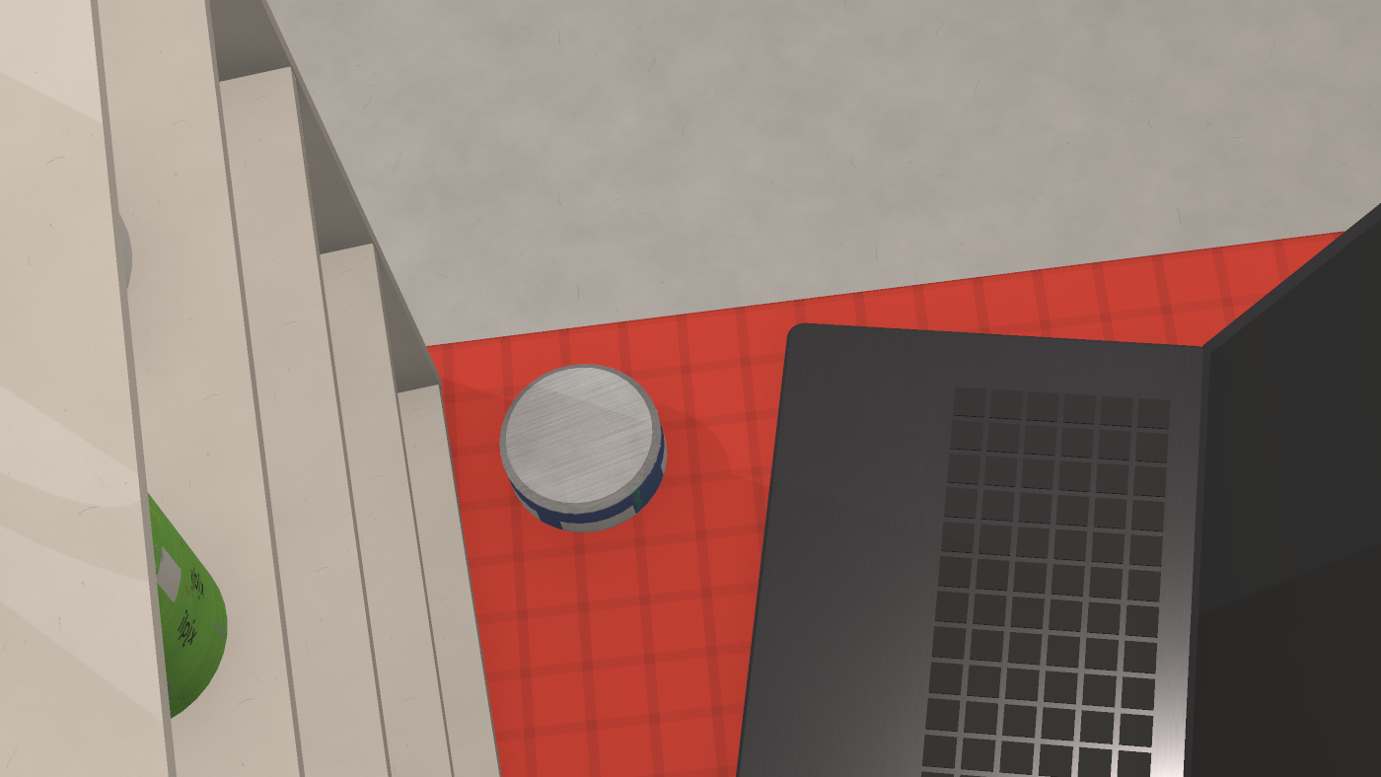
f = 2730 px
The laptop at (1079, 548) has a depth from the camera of 1.38 m.
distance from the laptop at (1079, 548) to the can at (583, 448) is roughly 0.26 m
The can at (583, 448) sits 1.41 m from the camera.
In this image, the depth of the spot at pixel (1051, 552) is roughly 1.39 m.
